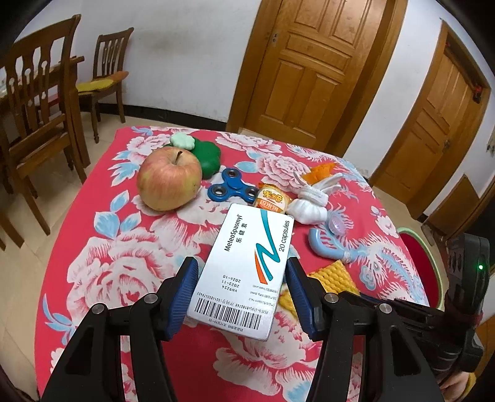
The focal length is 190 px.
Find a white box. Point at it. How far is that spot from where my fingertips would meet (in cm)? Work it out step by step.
Where the fingertips would meet: at (242, 261), depth ≈ 13.1 cm
White box: at (238, 289), depth ≈ 10.2 cm
Ahead = object depth - fingertip depth = 10.2 - 13.1 = -2.9 cm
Right of the fingertips ≈ -0.3 cm
Down from the fingertips ≈ 0.9 cm
Straight-line distance = √(ahead² + right² + down²) = √((-2.9)² + (-0.3)² + 0.9²) = 3.1 cm
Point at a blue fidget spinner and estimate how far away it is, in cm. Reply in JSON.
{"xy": [232, 186], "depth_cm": 25.7}
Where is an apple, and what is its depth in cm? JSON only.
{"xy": [169, 175], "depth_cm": 17.3}
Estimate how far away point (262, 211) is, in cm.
13.9
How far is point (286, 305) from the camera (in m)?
0.171
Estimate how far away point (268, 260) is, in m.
0.114
